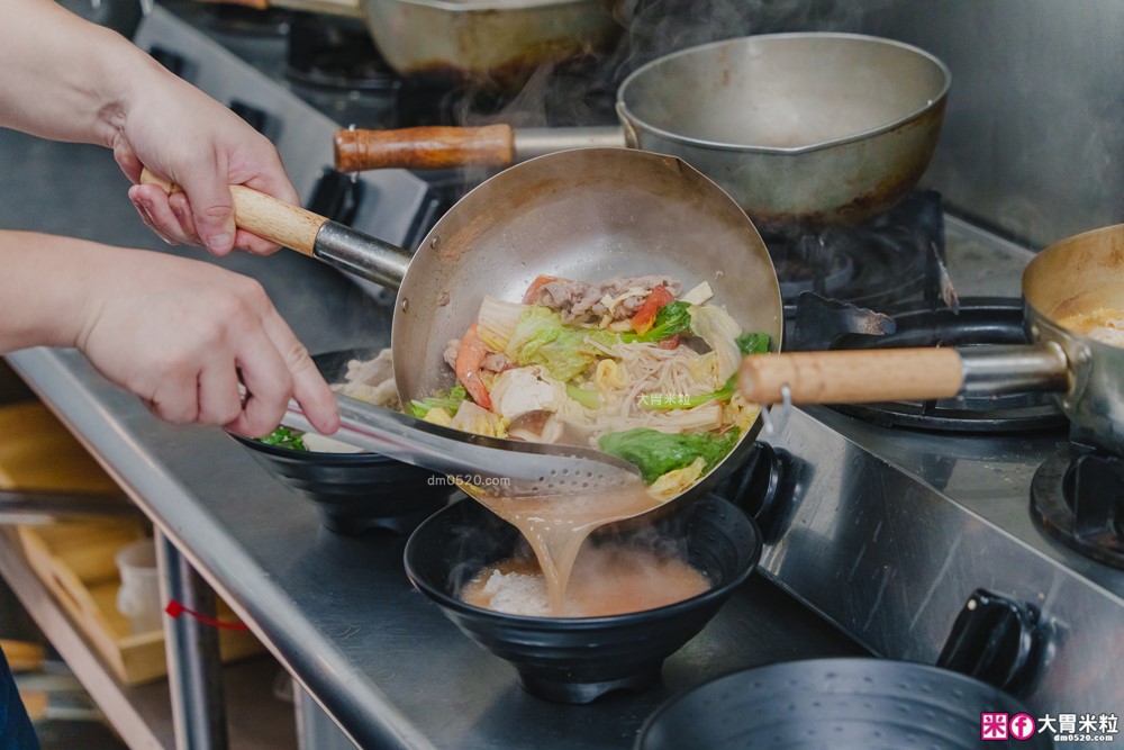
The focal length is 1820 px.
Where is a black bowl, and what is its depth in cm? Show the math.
Pixel: (583, 640)
Endpoints: (418, 589), (732, 593)
Size in pixels = sqrt((732 - 418)^2 + (593 - 589)^2) = 314 px
Real size ≈ 17.7 cm
Distance = focal length * real size / size in pixels = 1820 * 17.7 / 314 = 102.6 cm
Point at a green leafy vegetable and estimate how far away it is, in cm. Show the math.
Pixel: (667, 449)
Endpoints: (601, 449), (733, 449)
Size in pixels = 733 - 601 = 132 px
Real size ≈ 7.7 cm
Distance = focal length * real size / size in pixels = 1820 * 7.7 / 132 = 106.2 cm
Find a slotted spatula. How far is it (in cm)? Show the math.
Pixel: (477, 453)
Endpoints: (284, 416), (642, 484)
Size in pixels = sqrt((642 - 284)^2 + (484 - 416)^2) = 364 px
Real size ≈ 20.4 cm
Distance = focal length * real size / size in pixels = 1820 * 20.4 / 364 = 102.0 cm
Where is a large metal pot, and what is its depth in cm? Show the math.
Pixel: (740, 124)
Endpoints: (335, 142), (942, 115)
Size in pixels = sqrt((942 - 335)^2 + (142 - 115)^2) = 608 px
Real size ≈ 43.7 cm
Distance = focal length * real size / size in pixels = 1820 * 43.7 / 608 = 130.8 cm
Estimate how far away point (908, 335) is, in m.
1.172
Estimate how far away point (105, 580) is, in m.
1.766
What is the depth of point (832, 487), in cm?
108.7
